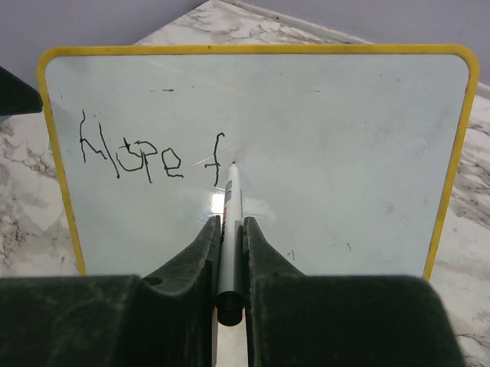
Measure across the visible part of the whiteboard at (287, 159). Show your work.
True size ≈ 29.7 cm
Edge pixels: (55, 159), (457, 160)
Size in the image = √((457 - 55)² + (160 - 159)²) = 402 px
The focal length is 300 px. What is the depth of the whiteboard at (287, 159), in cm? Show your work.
Distance = focal length × true size / size in the image = 300 × 29.7 / 402 = 22.2 cm
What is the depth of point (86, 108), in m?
0.216
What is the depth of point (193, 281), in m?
0.072
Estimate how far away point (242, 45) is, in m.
0.196
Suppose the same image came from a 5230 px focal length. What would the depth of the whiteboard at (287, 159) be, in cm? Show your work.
Distance = focal length × true size / size in the image = 5230 × 29.7 / 402 = 386.4 cm
